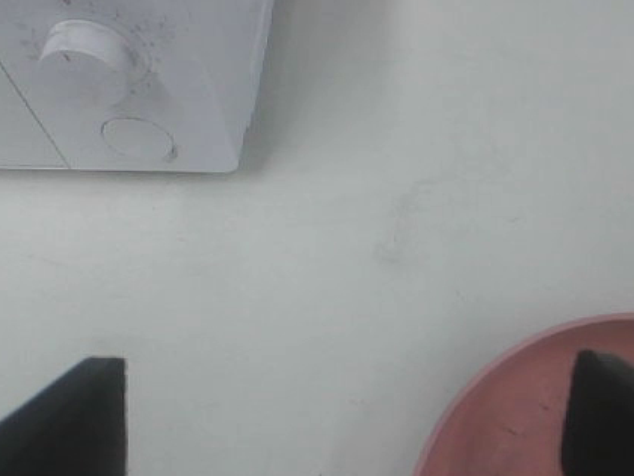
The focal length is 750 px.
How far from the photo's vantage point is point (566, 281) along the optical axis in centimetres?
36.8

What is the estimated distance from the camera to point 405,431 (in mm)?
339

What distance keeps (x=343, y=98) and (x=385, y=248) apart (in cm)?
10.4

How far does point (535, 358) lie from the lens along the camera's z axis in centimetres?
32.8

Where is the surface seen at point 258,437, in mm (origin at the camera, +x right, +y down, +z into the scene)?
(-26, 90, 345)

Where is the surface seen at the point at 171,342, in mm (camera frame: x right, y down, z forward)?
(-71, 51, 374)

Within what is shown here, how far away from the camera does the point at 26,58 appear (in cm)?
33.5

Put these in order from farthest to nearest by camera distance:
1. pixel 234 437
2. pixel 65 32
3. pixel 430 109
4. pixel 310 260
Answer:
pixel 430 109 → pixel 310 260 → pixel 234 437 → pixel 65 32

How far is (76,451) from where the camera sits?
100 millimetres

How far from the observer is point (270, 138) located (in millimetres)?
431

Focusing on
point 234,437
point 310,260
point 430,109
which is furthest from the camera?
point 430,109

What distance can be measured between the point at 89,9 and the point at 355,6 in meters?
0.215

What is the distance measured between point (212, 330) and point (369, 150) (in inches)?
5.20

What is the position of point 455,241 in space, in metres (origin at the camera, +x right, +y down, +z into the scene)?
(0.071, 0.002, 0.385)

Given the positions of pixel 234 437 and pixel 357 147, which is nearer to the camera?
pixel 234 437

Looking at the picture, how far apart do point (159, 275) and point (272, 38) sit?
0.565ft

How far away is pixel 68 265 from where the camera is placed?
1.322ft

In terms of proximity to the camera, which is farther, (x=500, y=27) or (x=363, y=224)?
(x=500, y=27)

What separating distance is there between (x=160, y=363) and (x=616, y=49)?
1.031 feet

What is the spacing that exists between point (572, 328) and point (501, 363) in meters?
0.035

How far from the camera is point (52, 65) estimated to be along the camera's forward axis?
0.314 metres

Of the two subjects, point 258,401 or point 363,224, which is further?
point 363,224

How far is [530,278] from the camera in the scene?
0.370 metres
